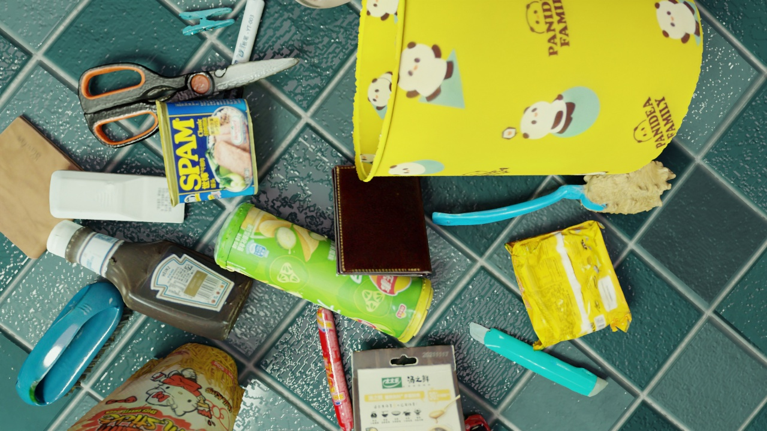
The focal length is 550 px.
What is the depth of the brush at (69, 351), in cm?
55.1
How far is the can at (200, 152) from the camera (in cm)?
54.4
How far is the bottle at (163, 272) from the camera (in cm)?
55.4
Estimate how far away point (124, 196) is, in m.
0.55
